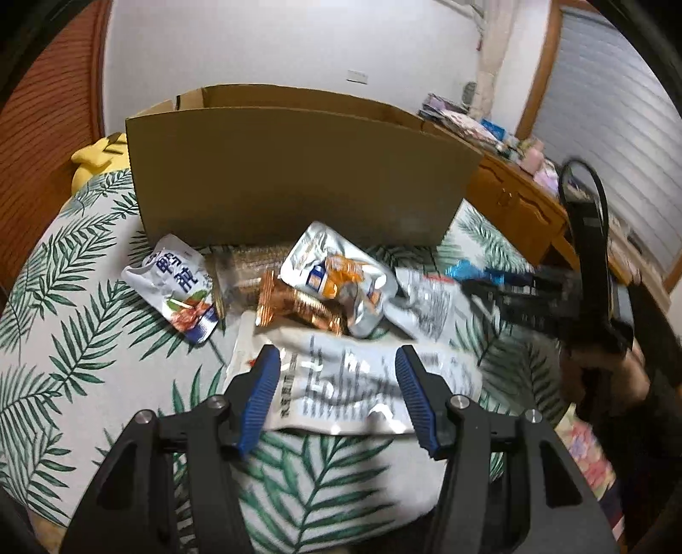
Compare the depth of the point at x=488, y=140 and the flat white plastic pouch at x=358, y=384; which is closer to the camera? The flat white plastic pouch at x=358, y=384
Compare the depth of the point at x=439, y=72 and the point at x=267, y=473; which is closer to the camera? The point at x=267, y=473
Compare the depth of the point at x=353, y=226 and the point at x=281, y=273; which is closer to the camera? The point at x=281, y=273
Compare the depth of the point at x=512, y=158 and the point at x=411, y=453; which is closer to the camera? The point at x=411, y=453
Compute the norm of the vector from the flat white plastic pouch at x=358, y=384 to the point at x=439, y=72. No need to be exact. 248 cm
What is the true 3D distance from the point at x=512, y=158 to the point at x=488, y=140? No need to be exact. 21 cm
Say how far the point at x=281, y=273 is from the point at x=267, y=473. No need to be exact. 12 cm
